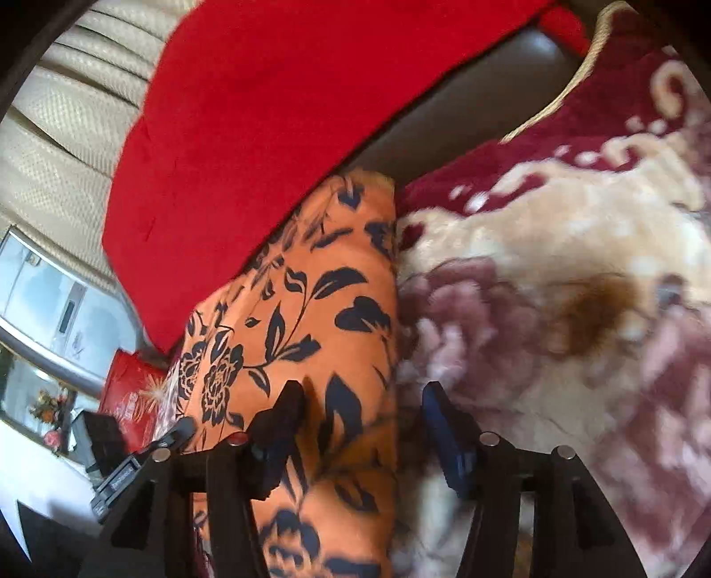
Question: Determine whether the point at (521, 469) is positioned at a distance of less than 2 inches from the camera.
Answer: No

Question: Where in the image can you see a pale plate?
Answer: Can't see any pale plate

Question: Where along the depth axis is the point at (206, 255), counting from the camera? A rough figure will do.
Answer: 18 inches

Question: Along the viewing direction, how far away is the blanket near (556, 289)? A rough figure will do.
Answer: 4 inches

